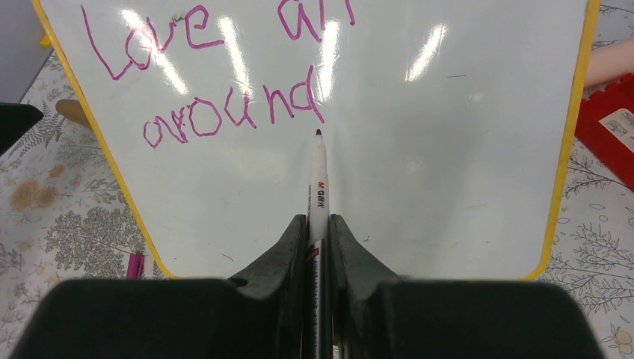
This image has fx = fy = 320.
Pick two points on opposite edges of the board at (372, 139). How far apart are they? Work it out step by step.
Real span ≈ 35.3 cm
Edge pixels: (99, 139), (571, 139)
Apparent span = 571 - 99 = 472 px
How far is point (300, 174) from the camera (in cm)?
24.9
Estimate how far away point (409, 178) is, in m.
0.236
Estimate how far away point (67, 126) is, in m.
0.475
